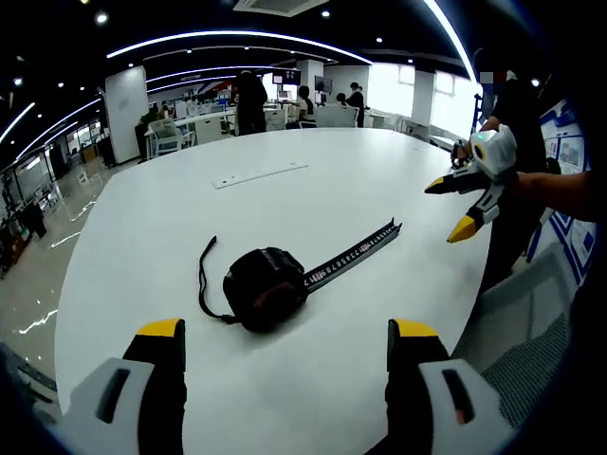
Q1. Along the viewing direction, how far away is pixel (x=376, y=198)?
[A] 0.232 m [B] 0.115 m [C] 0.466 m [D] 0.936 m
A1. [C]

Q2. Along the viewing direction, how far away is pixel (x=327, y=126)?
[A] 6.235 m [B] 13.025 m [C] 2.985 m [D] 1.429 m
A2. [D]

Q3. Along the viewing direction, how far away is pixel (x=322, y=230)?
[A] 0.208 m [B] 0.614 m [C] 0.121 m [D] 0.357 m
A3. [D]

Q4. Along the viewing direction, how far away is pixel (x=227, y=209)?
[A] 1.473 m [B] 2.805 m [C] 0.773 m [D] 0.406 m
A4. [D]

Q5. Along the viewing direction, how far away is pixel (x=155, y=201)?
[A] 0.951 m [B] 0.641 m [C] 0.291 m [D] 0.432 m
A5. [D]

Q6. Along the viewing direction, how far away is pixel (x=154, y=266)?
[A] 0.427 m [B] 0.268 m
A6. [B]

